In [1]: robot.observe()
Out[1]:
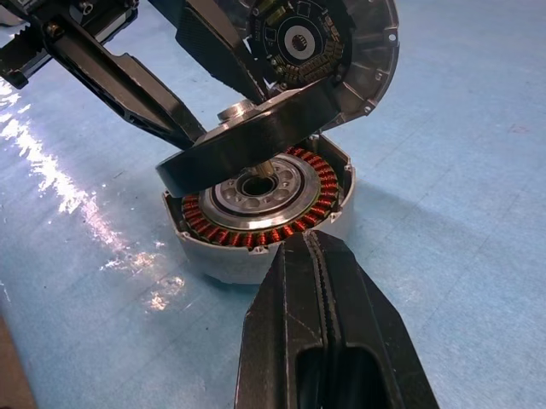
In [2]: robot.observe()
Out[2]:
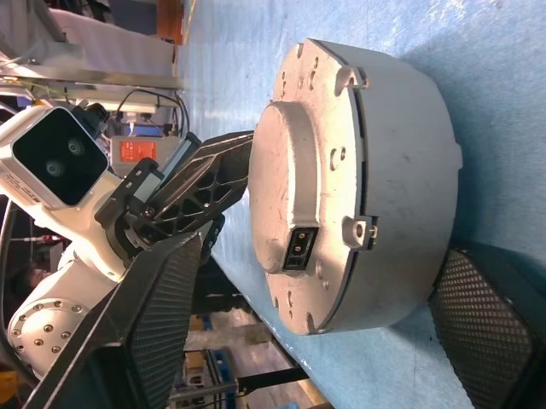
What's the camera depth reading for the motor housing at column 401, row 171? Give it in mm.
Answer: ~72 millimetres
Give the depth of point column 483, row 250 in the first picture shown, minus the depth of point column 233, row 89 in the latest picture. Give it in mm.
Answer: -154 millimetres
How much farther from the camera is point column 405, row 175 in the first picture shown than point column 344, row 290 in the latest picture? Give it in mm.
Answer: 147 millimetres
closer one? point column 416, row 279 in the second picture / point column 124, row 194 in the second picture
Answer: Point column 416, row 279 in the second picture
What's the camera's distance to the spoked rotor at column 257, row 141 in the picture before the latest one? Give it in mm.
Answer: ~115 millimetres
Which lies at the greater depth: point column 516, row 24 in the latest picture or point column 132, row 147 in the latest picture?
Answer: Point column 132, row 147 in the latest picture
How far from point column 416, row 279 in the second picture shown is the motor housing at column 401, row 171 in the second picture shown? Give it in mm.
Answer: ~28 millimetres
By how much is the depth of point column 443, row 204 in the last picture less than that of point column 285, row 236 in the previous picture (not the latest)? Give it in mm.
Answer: 75 millimetres
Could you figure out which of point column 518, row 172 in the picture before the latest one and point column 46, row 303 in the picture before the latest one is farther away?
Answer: Point column 518, row 172 in the picture before the latest one
